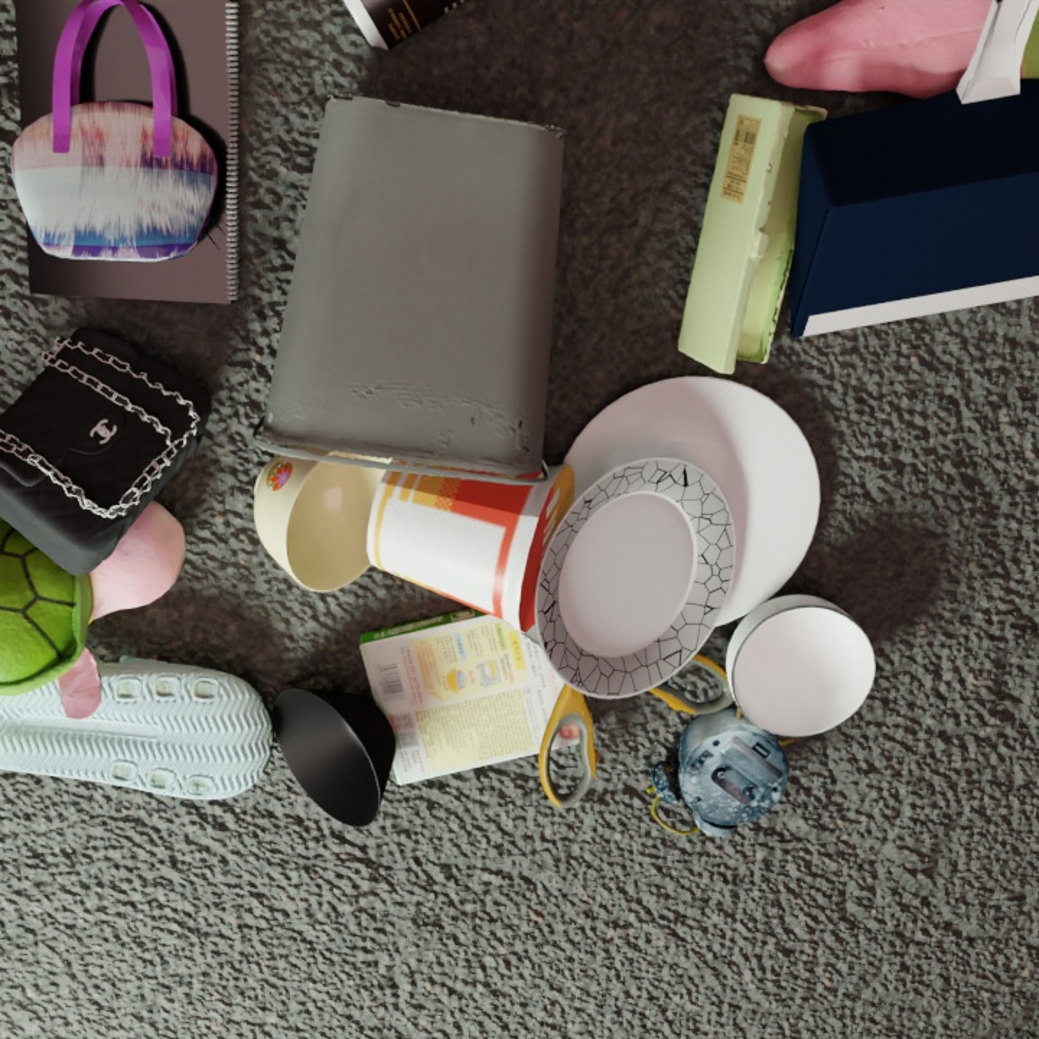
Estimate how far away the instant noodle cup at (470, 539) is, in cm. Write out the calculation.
Edges: (372, 502), (572, 502)
Actual size ≈ 14.6 cm
Size in the image = 572 - 372 = 200 px
Focal length ≈ 1320 px
Distance = focal length × actual size / size in the image = 1320 × 14.6 / 200 = 96.4 cm
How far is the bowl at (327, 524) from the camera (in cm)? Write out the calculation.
Edges: (319, 460), (319, 592)
Actual size ≈ 9.7 cm
Size in the image = 592 - 460 = 132 px
Distance = focal length × actual size / size in the image = 1320 × 9.7 / 132 = 97.0 cm
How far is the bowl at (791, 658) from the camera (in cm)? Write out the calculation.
Edges: (724, 666), (876, 666)
Actual size ≈ 12.0 cm
Size in the image = 876 - 724 = 152 px
Distance = focal length × actual size / size in the image = 1320 × 12.0 / 152 = 104.2 cm
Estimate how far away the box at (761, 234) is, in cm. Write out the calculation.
Edges: (778, 100), (715, 371)
Actual size ≈ 19.9 cm
Size in the image = √((778 - 715)² + (371 - 100)²) = 278 px
Distance = focal length × actual size / size in the image = 1320 × 19.9 / 278 = 94.5 cm
